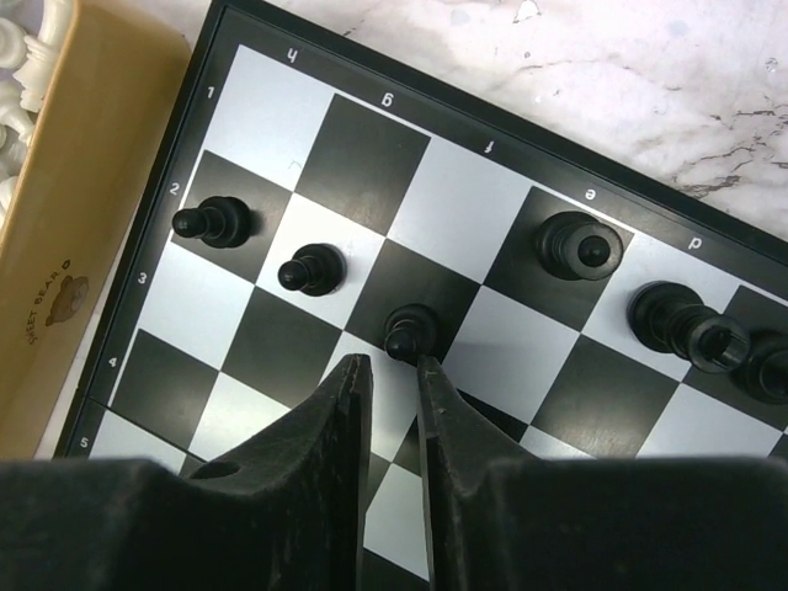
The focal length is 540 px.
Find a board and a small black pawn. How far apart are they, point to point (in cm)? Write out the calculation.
Board: pixel (381, 166), depth ≈ 15.7 cm
Small black pawn: pixel (214, 222), depth ≈ 15.6 cm
Difference across the image ≈ 5.1 cm
Depth difference = 15.7 − 15.6 = 0.1 cm
Straight-line distance = √(difference across the image² + depth difference²) = √(5.1² + 0.1²) = 5.1 cm
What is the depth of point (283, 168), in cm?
16.1
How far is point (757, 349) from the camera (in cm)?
14.2
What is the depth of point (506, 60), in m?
0.163
